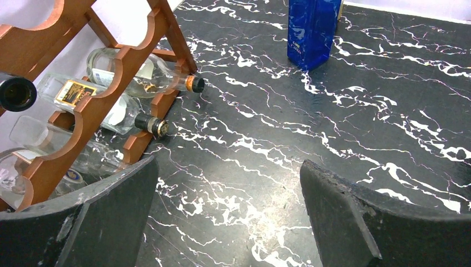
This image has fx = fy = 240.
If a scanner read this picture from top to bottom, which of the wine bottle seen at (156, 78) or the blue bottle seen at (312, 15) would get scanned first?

the blue bottle

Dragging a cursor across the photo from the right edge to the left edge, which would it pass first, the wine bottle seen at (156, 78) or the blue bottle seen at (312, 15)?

the blue bottle

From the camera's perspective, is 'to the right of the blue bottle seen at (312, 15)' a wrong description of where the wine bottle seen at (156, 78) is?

yes

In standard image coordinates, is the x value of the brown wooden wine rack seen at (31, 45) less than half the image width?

yes

